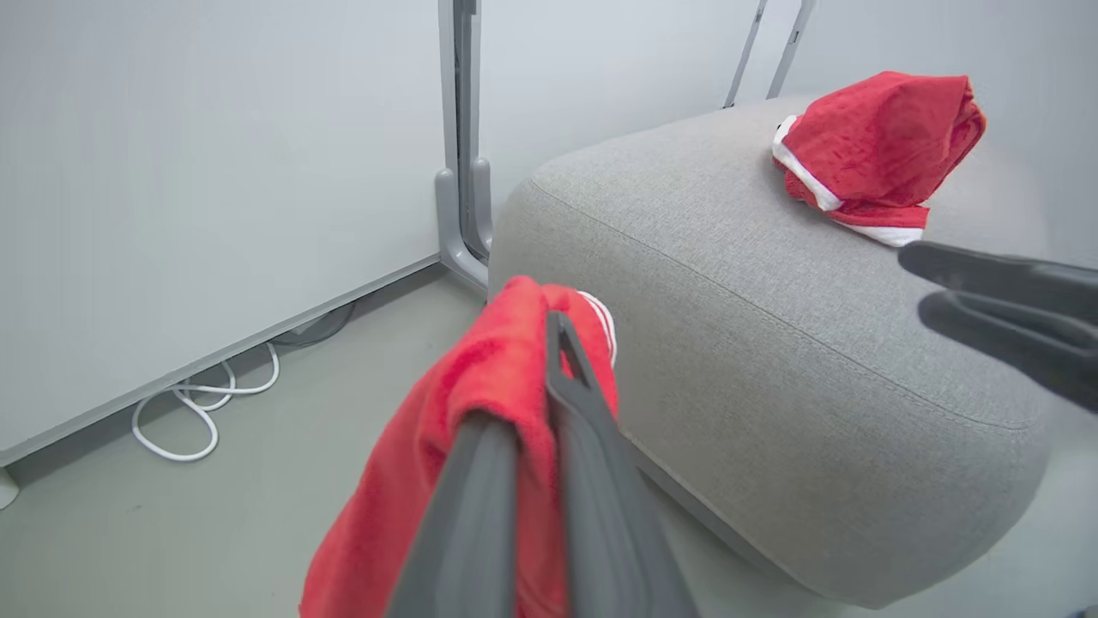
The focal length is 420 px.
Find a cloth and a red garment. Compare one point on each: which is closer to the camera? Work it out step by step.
Cloth: pixel (871, 148), depth ≈ 35.9 cm
Red garment: pixel (485, 376), depth ≈ 7.6 cm
Comparison: 7.6 < 35.9
Closer: red garment
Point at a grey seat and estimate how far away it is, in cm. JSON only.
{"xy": [836, 434], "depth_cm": 30.5}
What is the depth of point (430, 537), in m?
0.055
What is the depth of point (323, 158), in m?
0.559
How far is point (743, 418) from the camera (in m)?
0.353
